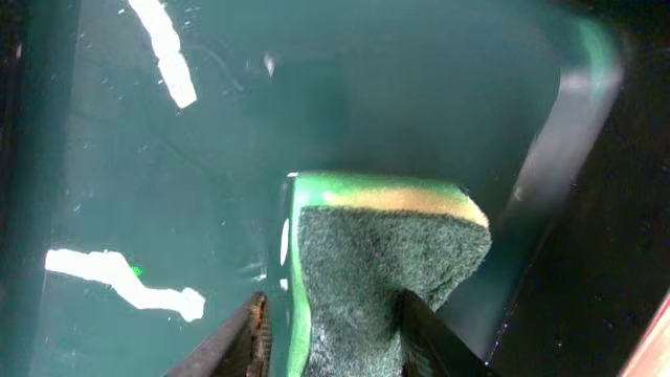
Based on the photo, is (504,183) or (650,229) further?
(504,183)

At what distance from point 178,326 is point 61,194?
5.6cm

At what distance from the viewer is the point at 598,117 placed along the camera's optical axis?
10.8 centimetres

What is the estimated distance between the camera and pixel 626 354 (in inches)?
3.51

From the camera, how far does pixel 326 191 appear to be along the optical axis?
92mm

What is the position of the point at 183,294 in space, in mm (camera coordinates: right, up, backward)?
(-51, -36, -115)

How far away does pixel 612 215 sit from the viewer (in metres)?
0.099

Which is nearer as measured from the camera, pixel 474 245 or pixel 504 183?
pixel 474 245

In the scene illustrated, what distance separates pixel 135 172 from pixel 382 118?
0.254 ft

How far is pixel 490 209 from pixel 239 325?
0.289 feet

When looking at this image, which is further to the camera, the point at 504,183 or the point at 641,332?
the point at 504,183

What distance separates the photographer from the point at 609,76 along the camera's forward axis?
0.106 meters

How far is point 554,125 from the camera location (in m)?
0.110

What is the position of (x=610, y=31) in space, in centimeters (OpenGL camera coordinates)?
(8.2, 4.7, -10.1)

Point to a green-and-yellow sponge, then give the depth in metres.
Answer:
(387, 261), 0.088 metres

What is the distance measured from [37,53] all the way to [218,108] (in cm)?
5.0

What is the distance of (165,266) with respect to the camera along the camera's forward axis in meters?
0.111

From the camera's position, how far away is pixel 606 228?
0.327ft
